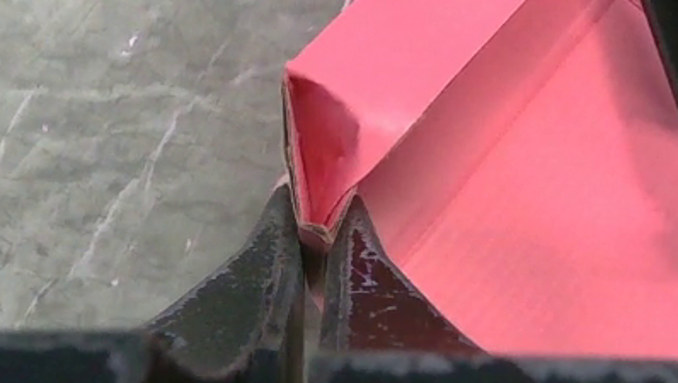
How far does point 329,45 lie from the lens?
12.0 centimetres

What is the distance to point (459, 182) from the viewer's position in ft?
0.630

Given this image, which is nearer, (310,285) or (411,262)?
(310,285)

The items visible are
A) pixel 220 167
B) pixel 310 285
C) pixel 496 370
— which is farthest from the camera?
pixel 220 167

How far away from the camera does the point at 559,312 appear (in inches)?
7.39

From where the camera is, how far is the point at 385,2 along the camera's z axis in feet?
0.405

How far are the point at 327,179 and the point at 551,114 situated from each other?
106 millimetres

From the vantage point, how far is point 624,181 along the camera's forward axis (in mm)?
195

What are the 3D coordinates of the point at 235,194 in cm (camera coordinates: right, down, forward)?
(-2.6, 0.1, 19.2)

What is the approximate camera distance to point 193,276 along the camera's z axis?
190 millimetres

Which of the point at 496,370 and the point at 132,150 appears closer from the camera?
the point at 496,370

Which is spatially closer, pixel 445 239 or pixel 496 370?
pixel 496 370

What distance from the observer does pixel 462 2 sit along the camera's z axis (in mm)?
121

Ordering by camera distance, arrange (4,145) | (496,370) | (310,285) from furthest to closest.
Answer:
(4,145)
(310,285)
(496,370)

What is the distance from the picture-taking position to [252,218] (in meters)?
0.194

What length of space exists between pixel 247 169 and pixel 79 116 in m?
0.043

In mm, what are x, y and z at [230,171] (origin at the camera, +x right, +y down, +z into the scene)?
(-28, -6, 190)

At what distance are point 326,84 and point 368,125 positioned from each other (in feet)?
0.034

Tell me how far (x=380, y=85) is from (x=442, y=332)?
0.046m

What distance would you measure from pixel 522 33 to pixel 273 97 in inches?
2.78

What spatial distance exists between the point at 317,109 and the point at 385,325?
0.043m

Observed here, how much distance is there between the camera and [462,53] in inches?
4.56

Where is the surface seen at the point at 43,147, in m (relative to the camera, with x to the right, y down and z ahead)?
(-0.069, -0.011, 0.172)
